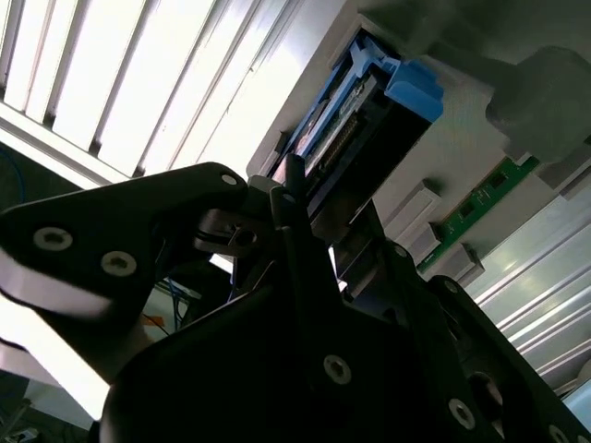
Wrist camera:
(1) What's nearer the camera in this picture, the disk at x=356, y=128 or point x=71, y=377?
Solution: Point x=71, y=377 is nearer the lens.
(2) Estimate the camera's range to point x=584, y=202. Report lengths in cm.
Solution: Roughly 27.8 cm from the viewpoint.
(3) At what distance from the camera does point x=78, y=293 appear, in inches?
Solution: I'd say 2.5 in.
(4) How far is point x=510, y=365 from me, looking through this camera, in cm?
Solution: That's 9.6 cm.
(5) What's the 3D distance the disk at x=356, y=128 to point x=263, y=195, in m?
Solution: Close to 0.042 m.
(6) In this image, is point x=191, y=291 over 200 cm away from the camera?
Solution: No
